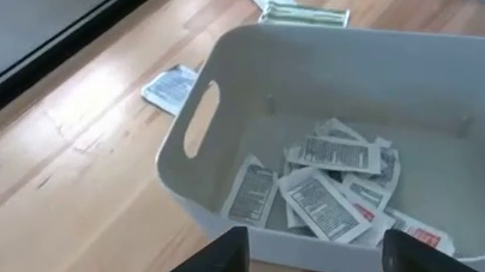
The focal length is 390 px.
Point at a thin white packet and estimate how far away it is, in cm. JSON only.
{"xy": [249, 204], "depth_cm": 27.3}
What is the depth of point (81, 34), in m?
0.395
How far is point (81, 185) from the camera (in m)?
0.299
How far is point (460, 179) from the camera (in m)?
0.257
